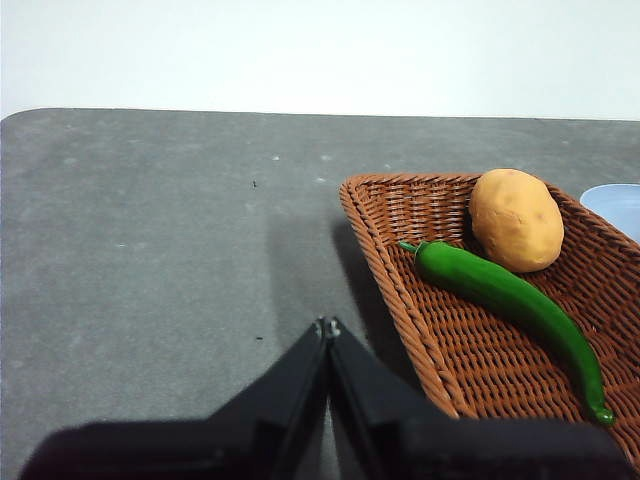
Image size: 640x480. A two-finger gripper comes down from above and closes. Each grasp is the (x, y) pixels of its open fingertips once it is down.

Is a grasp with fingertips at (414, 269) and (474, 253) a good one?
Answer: No

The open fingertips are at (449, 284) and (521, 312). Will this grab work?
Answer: No

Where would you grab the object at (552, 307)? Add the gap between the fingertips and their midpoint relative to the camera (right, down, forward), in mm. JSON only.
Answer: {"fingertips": [[473, 323], [580, 326]], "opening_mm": 73, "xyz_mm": [132, 56, 302]}

